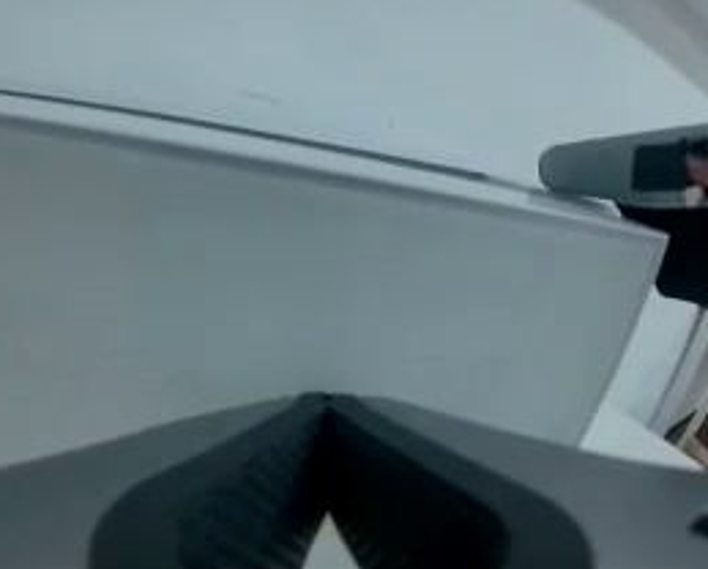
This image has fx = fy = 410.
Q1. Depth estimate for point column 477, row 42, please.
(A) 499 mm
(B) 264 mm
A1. A

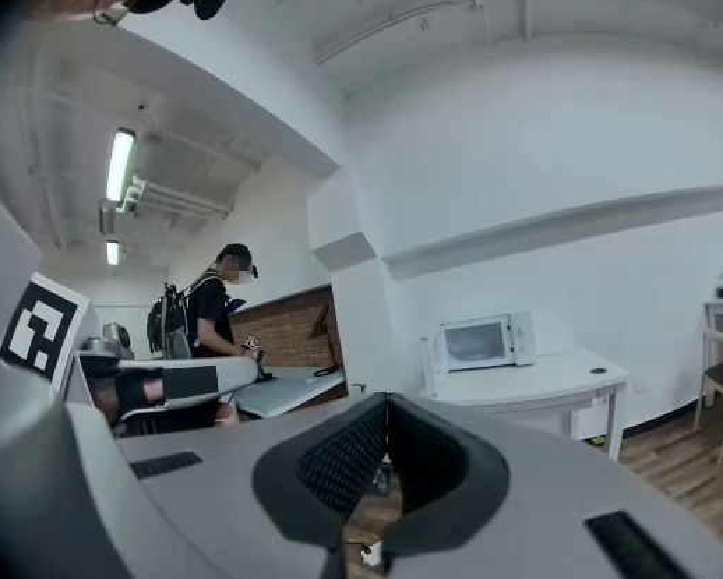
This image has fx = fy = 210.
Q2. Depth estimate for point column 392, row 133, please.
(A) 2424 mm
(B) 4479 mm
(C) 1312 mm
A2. C

